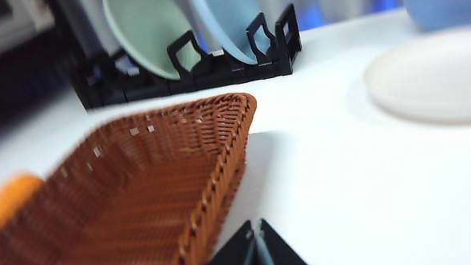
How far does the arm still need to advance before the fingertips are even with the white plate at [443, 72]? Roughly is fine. Looking down the gripper's axis, the fingertips are behind the white plate at [443, 72] by 31 cm.
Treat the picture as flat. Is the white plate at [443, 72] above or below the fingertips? In the picture, the white plate at [443, 72] is above the fingertips.
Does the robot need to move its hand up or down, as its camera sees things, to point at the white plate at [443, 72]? In the wrist camera image, pointing straight at the white plate at [443, 72] requires the gripper to move up.
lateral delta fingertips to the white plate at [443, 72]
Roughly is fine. To line the gripper up with the white plate at [443, 72], it needs to move 22 cm to the right.
